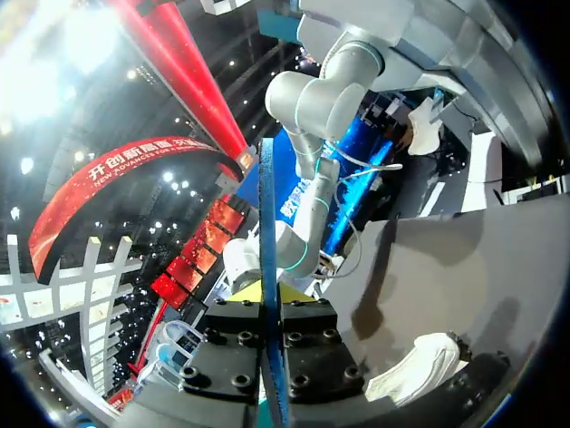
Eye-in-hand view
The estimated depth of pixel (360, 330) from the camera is 47 centimetres.
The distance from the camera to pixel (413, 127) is 152 centimetres.
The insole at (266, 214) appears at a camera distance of 10 centimetres.
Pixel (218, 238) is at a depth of 659 centimetres.
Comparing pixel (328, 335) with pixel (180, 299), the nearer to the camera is pixel (328, 335).
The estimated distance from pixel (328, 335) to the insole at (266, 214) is 7 centimetres.
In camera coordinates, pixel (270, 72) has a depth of 532 centimetres.
